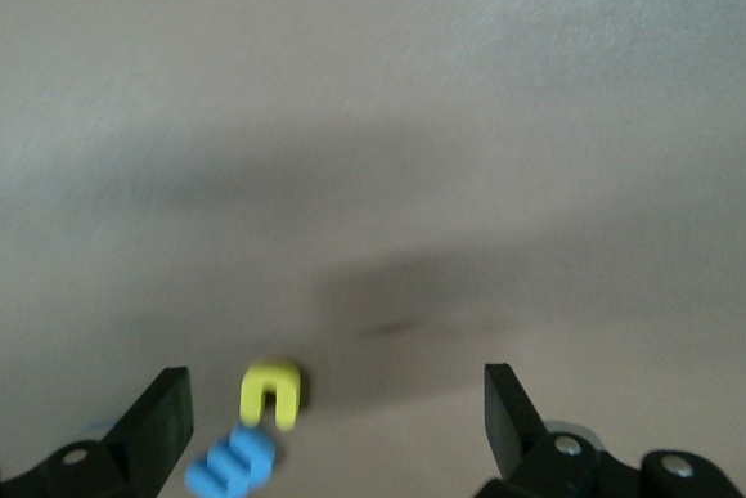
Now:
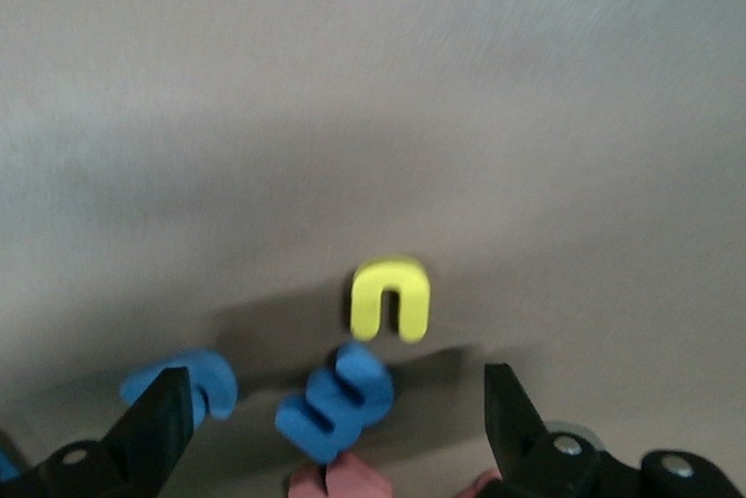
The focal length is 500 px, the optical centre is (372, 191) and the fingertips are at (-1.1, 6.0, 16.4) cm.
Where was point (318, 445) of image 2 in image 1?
out of view
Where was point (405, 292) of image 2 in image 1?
[279, 395]
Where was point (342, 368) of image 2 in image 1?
[234, 444]
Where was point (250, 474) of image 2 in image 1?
out of view
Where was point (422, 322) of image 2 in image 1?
[290, 417]
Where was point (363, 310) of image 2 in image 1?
[248, 405]
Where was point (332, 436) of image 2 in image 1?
[227, 494]
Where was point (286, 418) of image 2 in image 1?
[192, 477]
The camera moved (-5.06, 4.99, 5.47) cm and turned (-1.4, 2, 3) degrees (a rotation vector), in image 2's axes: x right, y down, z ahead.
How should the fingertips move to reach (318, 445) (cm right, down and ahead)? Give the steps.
Match in image 1: out of view, so can't triangulate
Depth by eye ≈ 15.8 cm
Right of the camera = (x - centre x) · depth / focal length = (318 - 372) · 15.8 / 500 = -1.7 cm
Down from the camera = (y - centre y) · depth / focal length = (445 - 191) · 15.8 / 500 = 8.0 cm
From the fingertips = (right, down, depth) - fingertips = (-1.7, 8.0, 15.8) - (-1.1, 6.0, 16.4) = (-0.6, 2.0, -0.6) cm
If I closed now, would that point be between the fingertips? no
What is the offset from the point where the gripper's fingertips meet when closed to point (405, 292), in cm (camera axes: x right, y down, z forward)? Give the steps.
Match in image 1: (279, 395)
Lens distortion: small
Without the rotation = (279, 395) rotated by (1.4, -2, -3) degrees = (272, 387)
Parallax in x = 272 - 405 = -133 px
Pixels from centre = 272 - 372 = -100 px
Depth = (focal length · move right - pixels from centre · move ahead) / parallax = (500 · (-5.06) - (-100) · 5.47) / (-133) = (-2530 - (-547)) / (-133) = -1983 / (-133) = 14.9 cm
Right of the camera = (x - centre x) · depth / focal length = (405 - 372) · 14.9 / 500 = 1.0 cm
Down from the camera = (y - centre y) · depth / focal length = (292 - 191) · 14.9 / 500 = 3.0 cm
From the fingertips = (right, down, depth) - fingertips = (1.0, 3.0, 14.9) - (-1.1, 6.0, 16.4) = (2.1, -3.0, -1.5) cm
If I closed now, would that point be between the fingertips? no
